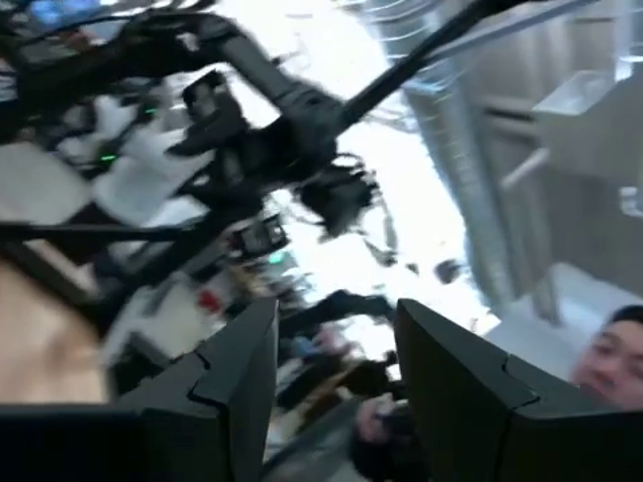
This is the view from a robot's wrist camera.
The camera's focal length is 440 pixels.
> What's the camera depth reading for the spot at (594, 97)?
2.11 meters
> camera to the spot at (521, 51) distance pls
2.66 meters
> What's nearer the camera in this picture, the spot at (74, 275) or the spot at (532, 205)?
The spot at (74, 275)
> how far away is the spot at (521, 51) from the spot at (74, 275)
2.78 meters
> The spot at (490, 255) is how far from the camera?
3.97 meters
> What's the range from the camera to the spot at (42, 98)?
0.57 meters
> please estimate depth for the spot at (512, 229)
3.65 meters
